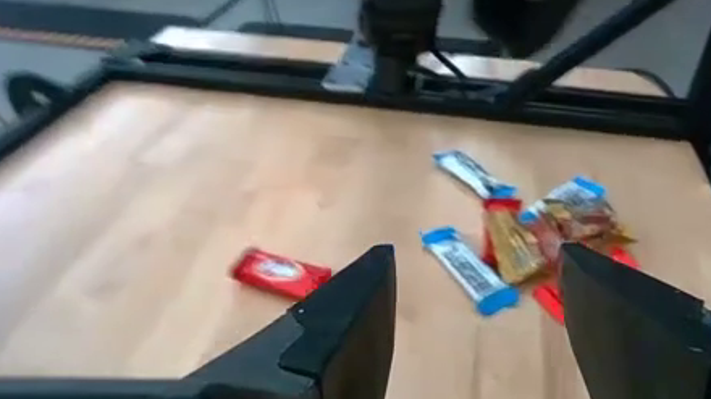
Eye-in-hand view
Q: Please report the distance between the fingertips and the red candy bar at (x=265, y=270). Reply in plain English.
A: The straight-line distance between the gripper tips and the red candy bar at (x=265, y=270) is 33.3 centimetres.
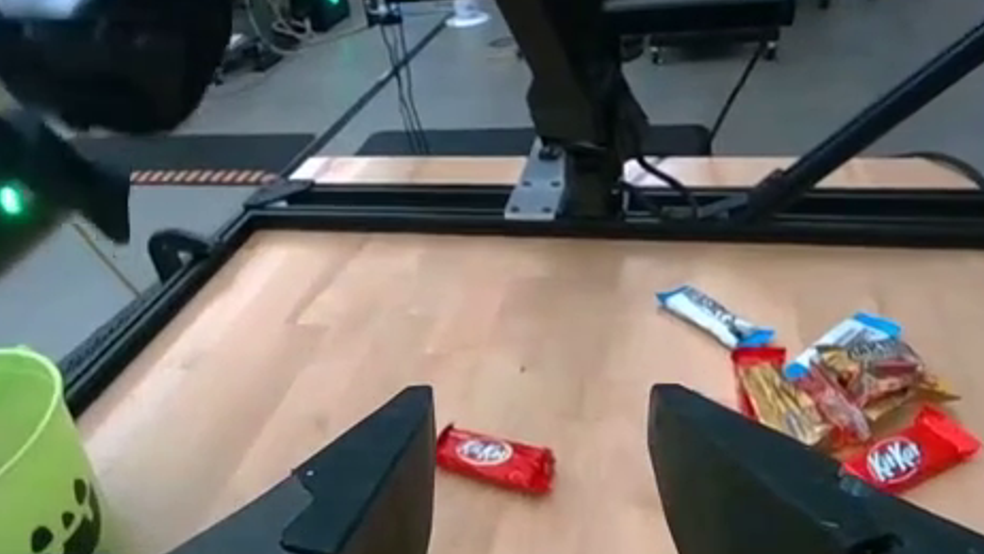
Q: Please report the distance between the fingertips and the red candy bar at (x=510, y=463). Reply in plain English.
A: The straight-line distance between the gripper tips and the red candy bar at (x=510, y=463) is 33.5 centimetres.
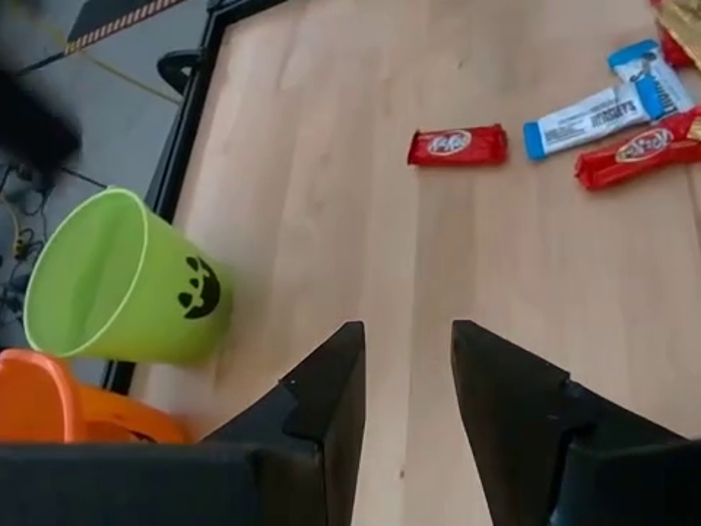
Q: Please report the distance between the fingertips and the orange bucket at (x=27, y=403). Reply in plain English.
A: The straight-line distance between the gripper tips and the orange bucket at (x=27, y=403) is 38.2 centimetres.
